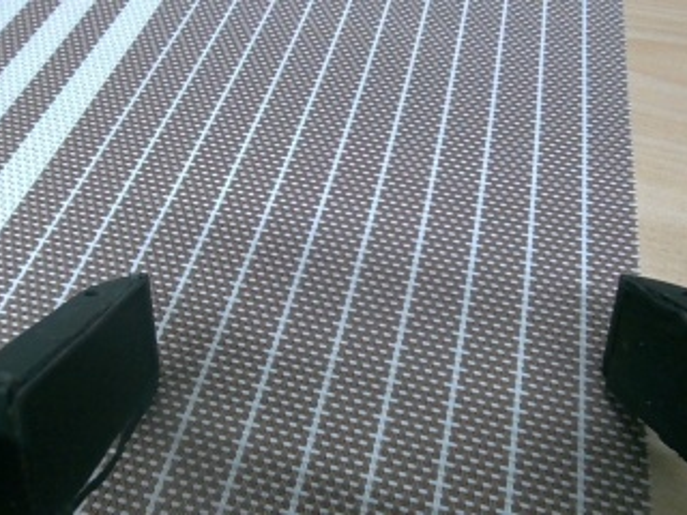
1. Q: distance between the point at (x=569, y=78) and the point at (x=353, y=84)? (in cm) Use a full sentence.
The actual distance between the point at (x=569, y=78) and the point at (x=353, y=84) is close to 7 cm.
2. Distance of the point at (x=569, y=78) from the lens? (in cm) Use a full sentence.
From where the picture was taken, the point at (x=569, y=78) is about 14 cm away.
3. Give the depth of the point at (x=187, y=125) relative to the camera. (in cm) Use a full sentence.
The distance between the lens and the point at (x=187, y=125) is 13 cm.
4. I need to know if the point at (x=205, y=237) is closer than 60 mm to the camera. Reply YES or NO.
NO
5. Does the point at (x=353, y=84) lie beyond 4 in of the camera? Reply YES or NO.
YES
